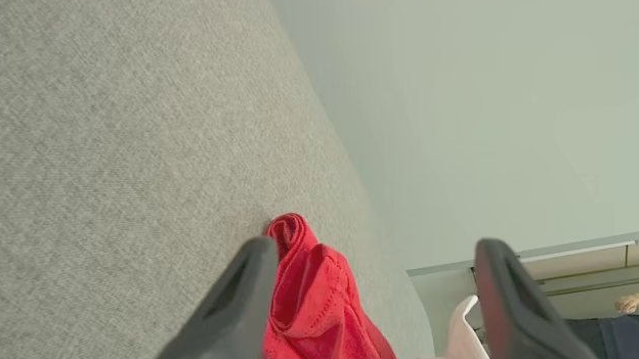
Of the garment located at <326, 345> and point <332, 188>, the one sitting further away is point <332, 188>.
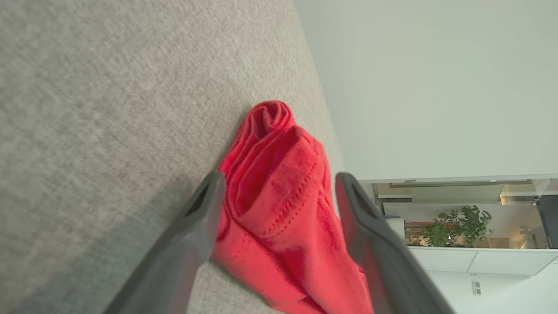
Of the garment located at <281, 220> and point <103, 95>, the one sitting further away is the garment located at <281, 220>.
